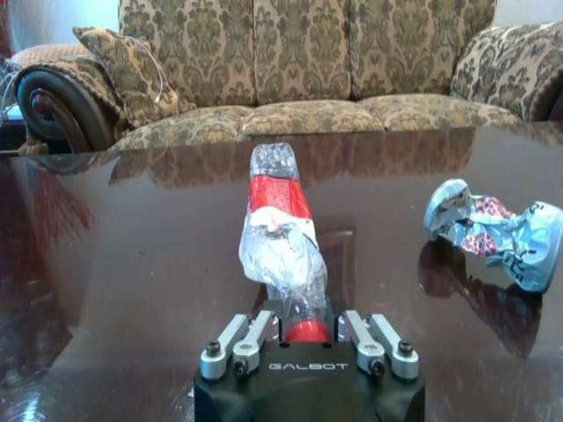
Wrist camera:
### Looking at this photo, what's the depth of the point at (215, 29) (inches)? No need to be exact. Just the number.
59

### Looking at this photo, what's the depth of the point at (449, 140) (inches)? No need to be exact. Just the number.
24

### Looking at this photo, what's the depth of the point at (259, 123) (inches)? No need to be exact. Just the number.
42

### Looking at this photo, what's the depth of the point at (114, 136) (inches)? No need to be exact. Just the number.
44

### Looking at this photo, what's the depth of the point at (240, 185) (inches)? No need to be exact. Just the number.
19

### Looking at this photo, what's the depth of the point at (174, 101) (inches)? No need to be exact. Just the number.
53

